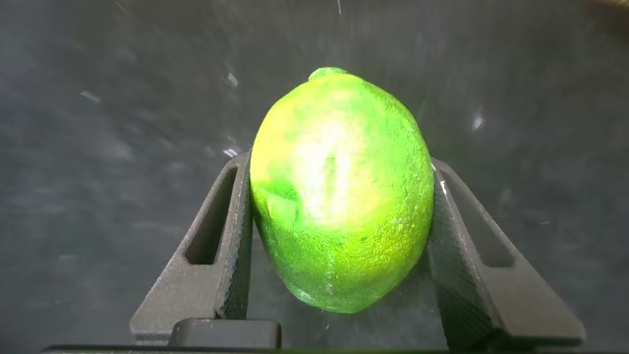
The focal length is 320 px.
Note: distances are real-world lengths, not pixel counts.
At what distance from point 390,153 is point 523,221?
9.5cm

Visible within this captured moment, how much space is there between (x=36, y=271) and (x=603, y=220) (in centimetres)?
27.1

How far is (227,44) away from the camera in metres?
0.160

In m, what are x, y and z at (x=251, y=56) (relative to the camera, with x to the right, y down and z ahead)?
(-0.030, -0.062, 0.159)

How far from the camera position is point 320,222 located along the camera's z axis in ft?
0.281

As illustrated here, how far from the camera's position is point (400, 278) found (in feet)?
0.330

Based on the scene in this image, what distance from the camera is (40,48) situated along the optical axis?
169mm

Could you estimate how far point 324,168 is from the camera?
86 millimetres

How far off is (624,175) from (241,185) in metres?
0.165

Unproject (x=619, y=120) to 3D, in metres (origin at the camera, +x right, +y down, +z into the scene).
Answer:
(0.137, -0.027, 0.141)

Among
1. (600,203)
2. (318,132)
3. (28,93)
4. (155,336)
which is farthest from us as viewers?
(28,93)

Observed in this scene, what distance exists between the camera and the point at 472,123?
147mm

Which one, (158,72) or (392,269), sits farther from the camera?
(158,72)

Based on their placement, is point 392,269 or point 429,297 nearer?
point 392,269

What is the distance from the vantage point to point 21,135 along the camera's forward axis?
16.6 cm

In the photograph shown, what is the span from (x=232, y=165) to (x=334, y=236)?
48mm

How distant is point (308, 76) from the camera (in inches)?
6.12
